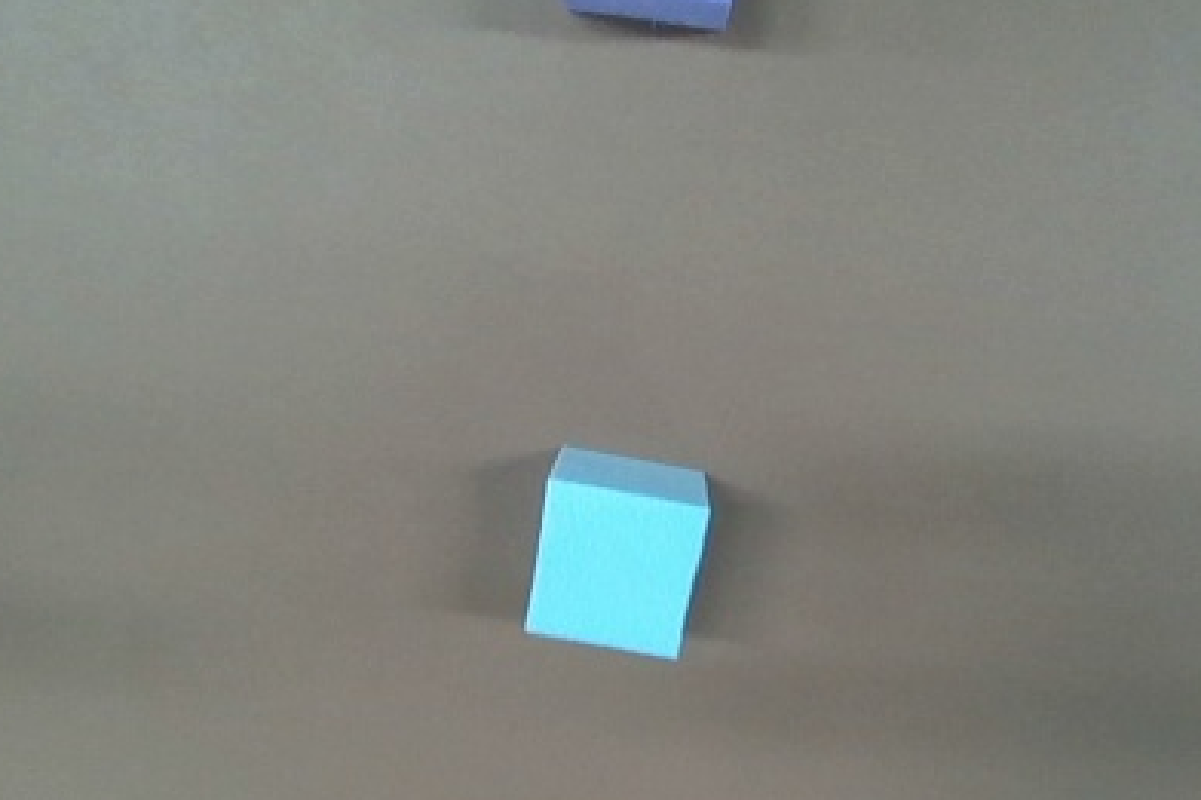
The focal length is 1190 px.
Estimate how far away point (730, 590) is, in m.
0.503
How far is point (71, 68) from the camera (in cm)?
45.3
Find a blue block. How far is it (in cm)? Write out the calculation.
Pixel: (623, 537)
Opposite edges: (541, 538), (697, 566)
Apparent size = sqrt((697 - 541)**2 + (566 - 538)**2) = 158 px
Physical size ~ 5.8 cm
Depth = focal length * physical size / apparent size = 1190 * 5.8 / 158 = 43.7 cm
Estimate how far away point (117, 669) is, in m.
0.525
